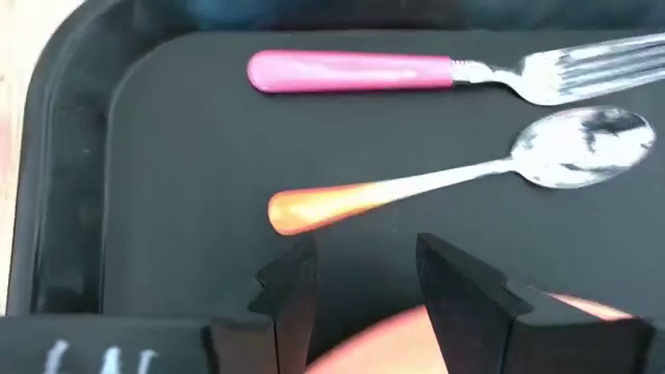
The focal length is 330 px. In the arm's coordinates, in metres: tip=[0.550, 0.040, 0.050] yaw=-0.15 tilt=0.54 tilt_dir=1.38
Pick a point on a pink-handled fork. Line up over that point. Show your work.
Pink-handled fork: pixel (353, 71)
Going straight down, the gripper lands at: (354, 246)
Gap right in the image ≈ -0.001 m
Gap up in the image ≈ 0.081 m
Image right, in the arm's axes = (cos(yaw), sin(yaw)) = (cos(-0.15), sin(-0.15)) = (0.989, -0.149)
Image up, in the arm's axes = (-sin(yaw), cos(yaw)) = (0.149, 0.989)
Move = gap right × image right + gap up × image up = -0.001 × (0.989, -0.149) + 0.081 × (0.149, 0.989) = (0.011, 0.080) m
New position = tip + move = (0.550, 0.040) + (0.011, 0.080) = (0.561, 0.120) m
Length of the move = √(0.011² + 0.080²) = 0.081 m
Lined up to begin with (within 0.02 m)? 0.081 ≥ 0.02, so no
